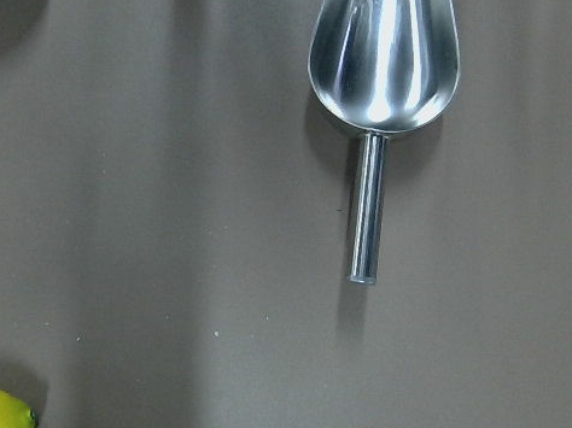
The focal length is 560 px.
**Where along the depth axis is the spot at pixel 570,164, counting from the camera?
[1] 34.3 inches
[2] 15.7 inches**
2

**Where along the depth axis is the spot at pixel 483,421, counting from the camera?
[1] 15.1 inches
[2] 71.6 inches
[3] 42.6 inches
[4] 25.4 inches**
1

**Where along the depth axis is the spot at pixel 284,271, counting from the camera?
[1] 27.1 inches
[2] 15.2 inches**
2

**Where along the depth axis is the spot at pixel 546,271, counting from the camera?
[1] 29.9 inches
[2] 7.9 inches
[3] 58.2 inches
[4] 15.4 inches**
4

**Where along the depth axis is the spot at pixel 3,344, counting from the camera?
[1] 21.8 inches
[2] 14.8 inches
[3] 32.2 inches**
2

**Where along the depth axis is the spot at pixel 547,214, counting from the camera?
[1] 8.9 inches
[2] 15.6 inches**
2

